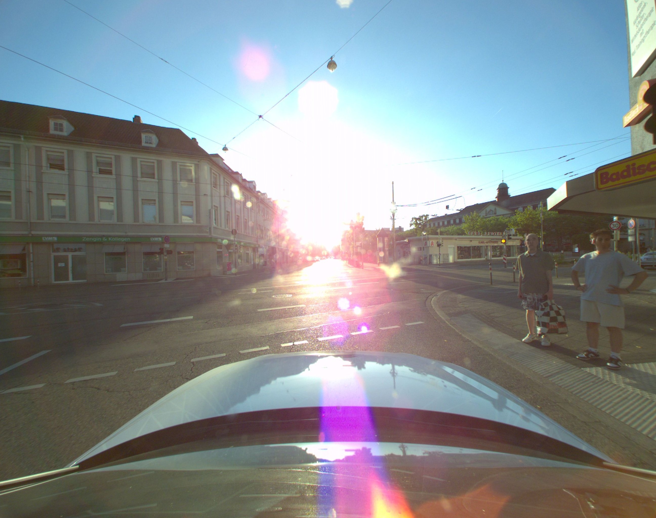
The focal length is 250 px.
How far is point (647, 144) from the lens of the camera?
2374 millimetres

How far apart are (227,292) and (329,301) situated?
5.45m

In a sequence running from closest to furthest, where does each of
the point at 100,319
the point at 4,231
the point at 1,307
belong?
1. the point at 100,319
2. the point at 1,307
3. the point at 4,231

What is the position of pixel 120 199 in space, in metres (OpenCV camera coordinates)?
(-17.86, -4.84, 20.67)

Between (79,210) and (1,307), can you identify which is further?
(79,210)

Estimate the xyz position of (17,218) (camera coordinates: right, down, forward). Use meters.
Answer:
(-23.44, -2.88, 18.24)

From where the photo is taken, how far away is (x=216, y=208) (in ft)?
82.9

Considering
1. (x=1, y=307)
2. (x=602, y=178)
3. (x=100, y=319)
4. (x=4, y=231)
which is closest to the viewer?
(x=602, y=178)

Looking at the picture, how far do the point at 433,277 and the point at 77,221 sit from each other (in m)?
27.2

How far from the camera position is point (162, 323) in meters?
6.03

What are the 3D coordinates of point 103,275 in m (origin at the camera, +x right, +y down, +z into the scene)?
(-18.79, 1.47, 20.15)

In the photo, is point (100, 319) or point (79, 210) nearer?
point (100, 319)

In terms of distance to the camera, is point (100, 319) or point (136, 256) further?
point (136, 256)

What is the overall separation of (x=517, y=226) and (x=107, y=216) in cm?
6130

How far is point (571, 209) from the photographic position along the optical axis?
8614 millimetres

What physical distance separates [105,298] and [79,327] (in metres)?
5.81

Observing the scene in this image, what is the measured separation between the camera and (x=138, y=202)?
69.4 feet

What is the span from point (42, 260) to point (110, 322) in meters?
20.8

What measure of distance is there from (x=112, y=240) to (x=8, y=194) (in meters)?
7.03

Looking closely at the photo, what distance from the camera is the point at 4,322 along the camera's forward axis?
6.53 meters

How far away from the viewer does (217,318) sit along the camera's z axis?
21.0ft

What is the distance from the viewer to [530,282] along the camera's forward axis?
4.14 meters

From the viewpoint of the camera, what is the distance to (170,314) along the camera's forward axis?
22.6 feet
